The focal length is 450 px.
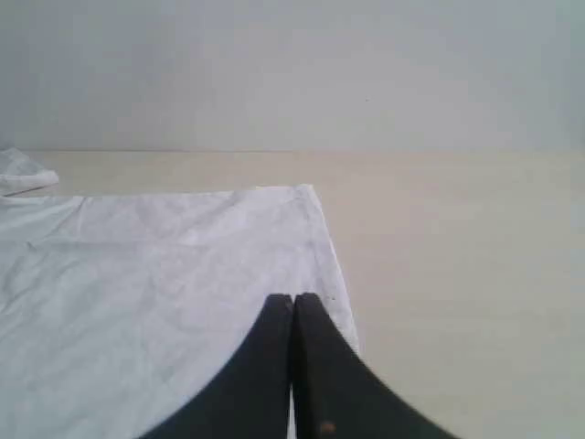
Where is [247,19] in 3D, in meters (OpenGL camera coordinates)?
(-0.054, 0.231, -0.564)

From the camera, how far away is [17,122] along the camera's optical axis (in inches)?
25.56

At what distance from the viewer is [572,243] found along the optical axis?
0.459 metres

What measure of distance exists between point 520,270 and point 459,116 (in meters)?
0.271

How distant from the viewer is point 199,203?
0.537 meters

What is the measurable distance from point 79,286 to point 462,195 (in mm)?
429

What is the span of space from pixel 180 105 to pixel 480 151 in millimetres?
431

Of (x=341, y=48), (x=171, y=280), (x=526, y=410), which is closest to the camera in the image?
(x=526, y=410)

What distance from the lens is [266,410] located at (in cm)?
6.7

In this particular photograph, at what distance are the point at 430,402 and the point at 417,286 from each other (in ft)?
0.388

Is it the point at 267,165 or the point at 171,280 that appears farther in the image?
the point at 267,165

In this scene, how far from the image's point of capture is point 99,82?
24.15 inches

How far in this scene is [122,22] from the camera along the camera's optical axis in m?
0.565

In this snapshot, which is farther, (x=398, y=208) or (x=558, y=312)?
(x=398, y=208)

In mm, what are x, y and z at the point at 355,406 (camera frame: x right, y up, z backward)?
(10, -31, -69)

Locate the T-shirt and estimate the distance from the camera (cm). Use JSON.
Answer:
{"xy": [155, 274], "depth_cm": 42.5}

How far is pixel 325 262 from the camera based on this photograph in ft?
1.434

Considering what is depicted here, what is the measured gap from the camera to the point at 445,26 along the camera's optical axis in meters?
0.555
